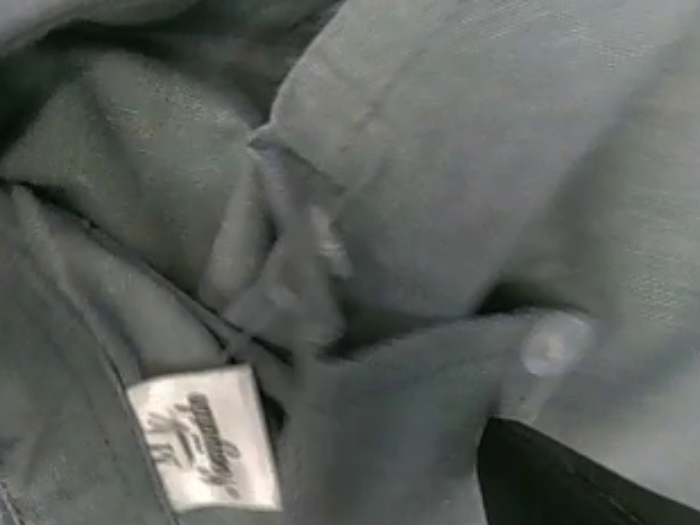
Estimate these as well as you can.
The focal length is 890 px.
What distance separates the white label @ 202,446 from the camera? 14.3 centimetres.
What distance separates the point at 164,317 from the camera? 14.2 centimetres.
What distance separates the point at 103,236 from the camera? 14.7 centimetres.
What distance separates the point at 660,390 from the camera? 14.8 centimetres.
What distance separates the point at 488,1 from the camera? 12.9 centimetres.
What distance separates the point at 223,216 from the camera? 14.4 centimetres.
